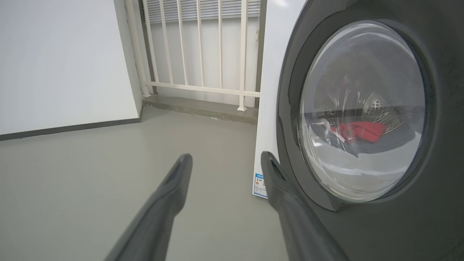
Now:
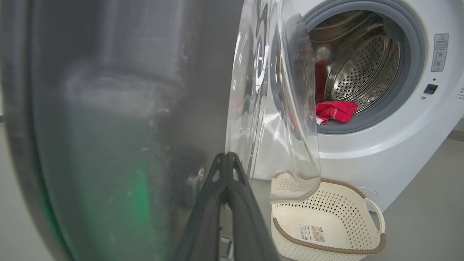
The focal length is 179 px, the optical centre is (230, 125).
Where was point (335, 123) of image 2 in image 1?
[363, 142]
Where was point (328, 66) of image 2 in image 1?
[358, 92]
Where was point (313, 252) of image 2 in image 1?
out of view
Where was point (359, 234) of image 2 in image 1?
out of view
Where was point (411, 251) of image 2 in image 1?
out of view
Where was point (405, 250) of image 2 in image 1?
out of view
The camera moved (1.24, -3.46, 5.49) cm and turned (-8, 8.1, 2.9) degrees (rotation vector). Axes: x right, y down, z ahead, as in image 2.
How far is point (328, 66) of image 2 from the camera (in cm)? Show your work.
Match in image 1: (358, 92)
Lens distortion: small
Without the rotation = (358, 92) rotated by (8, -8.1, -2.9) degrees = (325, 64)
Shift in x = 325 - 328 = -3 px, too small to triangulate
Depth by eye ≈ 67.9 cm
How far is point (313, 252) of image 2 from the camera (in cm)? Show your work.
Match in image 1: out of view, so can't triangulate
Depth by eye ≈ 38.5 cm
